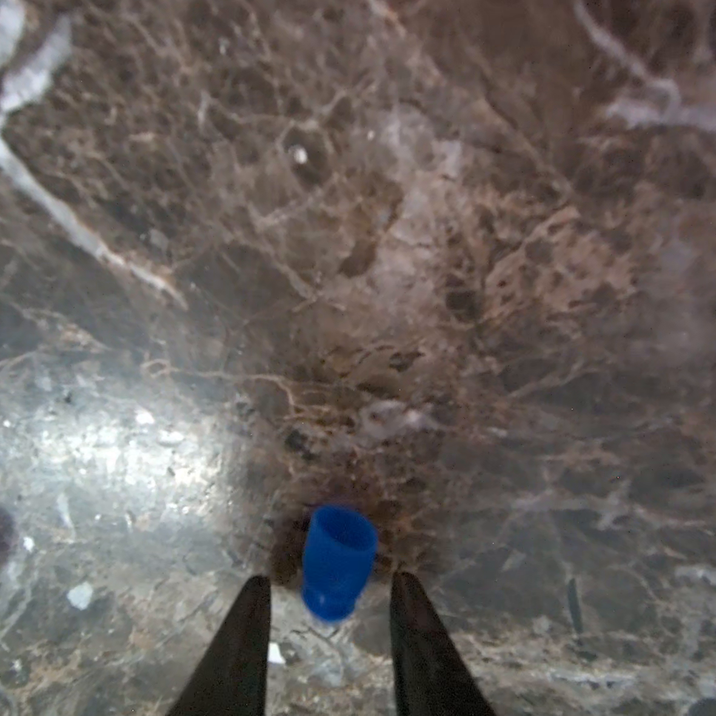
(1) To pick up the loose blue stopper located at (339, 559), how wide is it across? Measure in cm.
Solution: Close to 1.5 cm.
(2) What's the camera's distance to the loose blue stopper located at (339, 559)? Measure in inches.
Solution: Close to 3.3 in.
